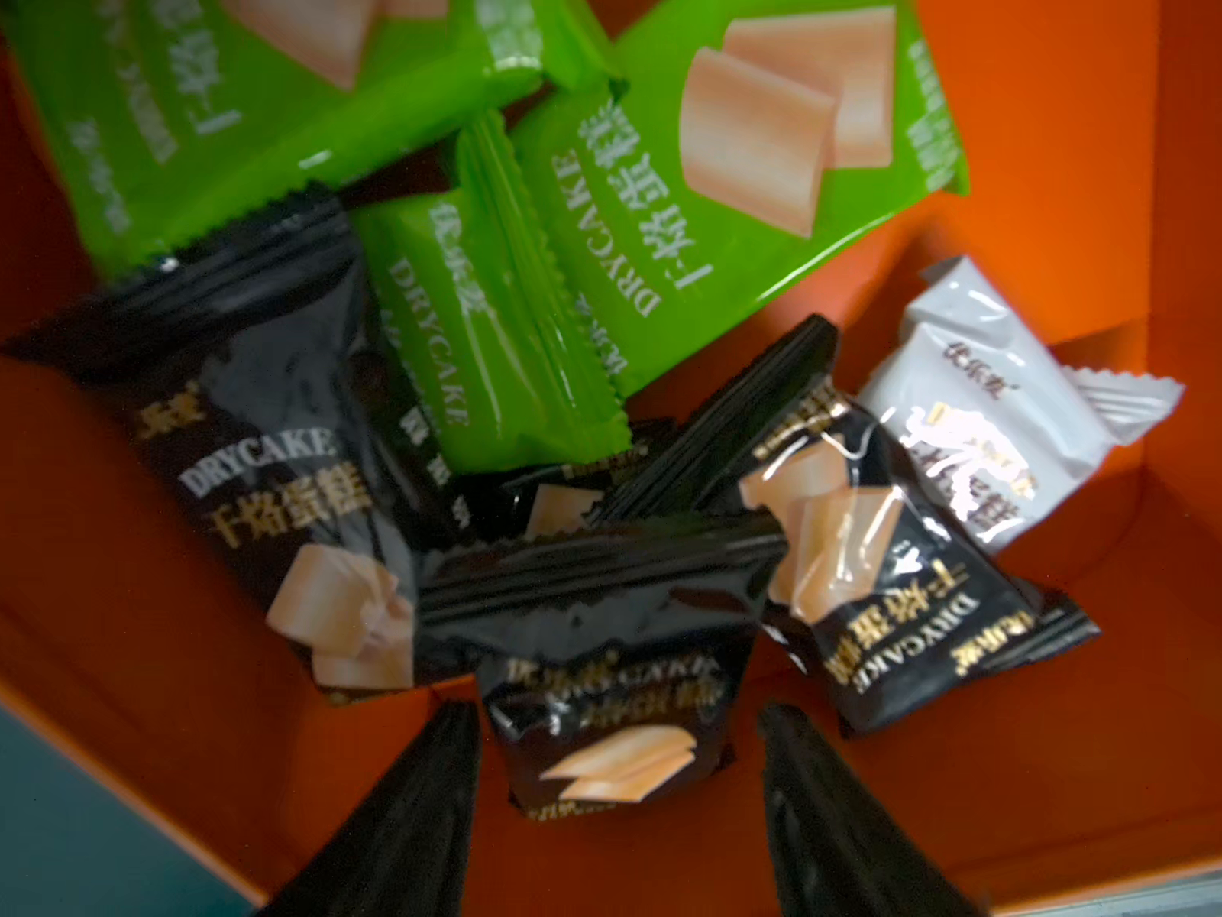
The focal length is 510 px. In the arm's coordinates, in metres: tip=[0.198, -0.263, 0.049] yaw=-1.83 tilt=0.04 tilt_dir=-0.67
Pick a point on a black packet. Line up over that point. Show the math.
Black packet: pixel (611, 674)
Spot straight below the gripper: (622, 736)
Gap right in the picture: about -0.001 m
Gap up in the picture: about 0.016 m
Picture right, in the arm's axes = (cos(yaw), sin(yaw)) = (cos(-1.83), sin(-1.83)) = (-0.256, -0.967)
Picture up, in the arm's axes = (-sin(yaw), cos(yaw)) = (0.967, -0.256)
Move = gap right * picture right + gap up * picture up = -0.001 * (-0.256, -0.967) + 0.016 * (0.967, -0.256) = (0.016, -0.003) m
Target = tip + move = (0.198, -0.263) + (0.016, -0.003) = (0.214, -0.266) m
Distance to move = sqrt(0.016^2 + (-0.003)^2) = 0.016 m
Lined up to begin with (within 0.02 m)? 0.016 < 0.02, so yes
